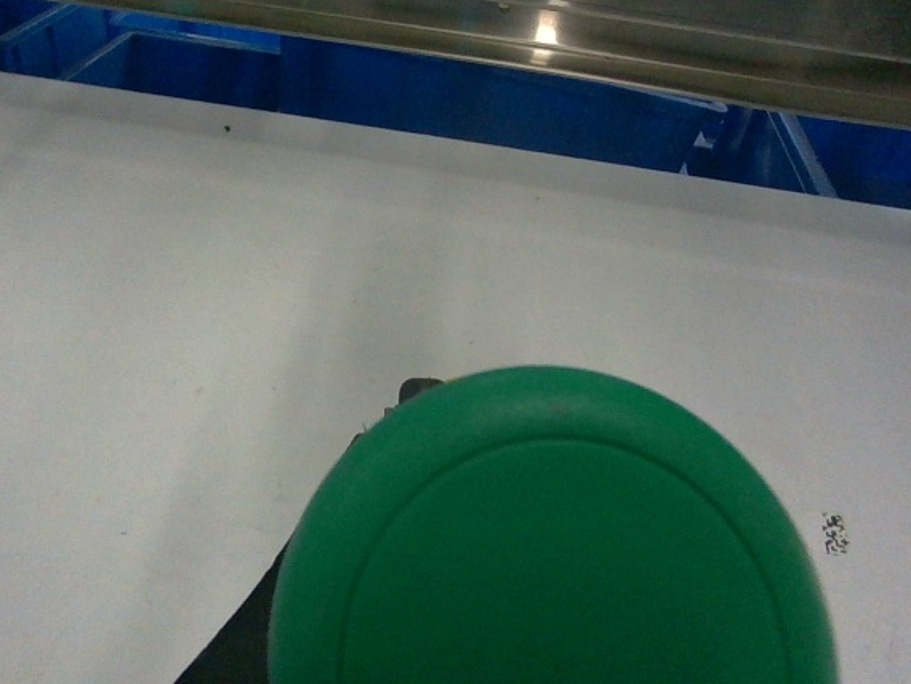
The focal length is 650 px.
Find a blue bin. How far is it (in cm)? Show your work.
Position in the image: (337, 82)
Opposite edges: (284, 73), (697, 136)
Size in the image = sqrt((697 - 284)**2 + (136 - 73)**2) = 418 px
Actual size ~ 46.1 cm
Depth = focal length * actual size / size in the image = 650 * 46.1 / 418 = 71.7 cm
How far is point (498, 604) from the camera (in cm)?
6.4
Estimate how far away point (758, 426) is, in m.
0.31
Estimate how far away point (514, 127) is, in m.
0.72
